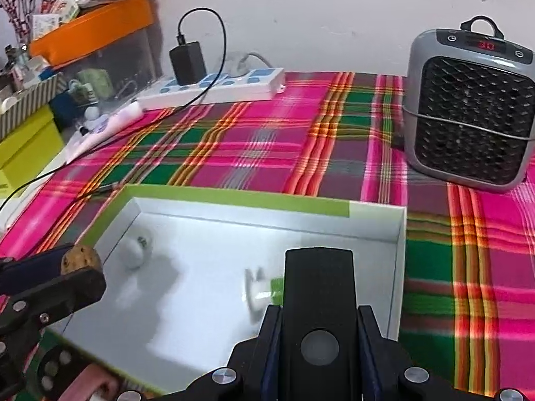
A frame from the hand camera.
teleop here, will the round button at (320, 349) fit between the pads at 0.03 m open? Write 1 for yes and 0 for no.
1
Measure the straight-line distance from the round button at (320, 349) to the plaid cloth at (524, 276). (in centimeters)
Around 18.1 cm.
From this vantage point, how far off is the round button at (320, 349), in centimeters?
It's roughly 10.1 cm from the lens.
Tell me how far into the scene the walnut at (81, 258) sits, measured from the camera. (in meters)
The depth is 0.130 m.
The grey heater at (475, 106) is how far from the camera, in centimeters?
Somewhere near 20.5 cm.
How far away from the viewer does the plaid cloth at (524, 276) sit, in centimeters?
19.7 cm or so.
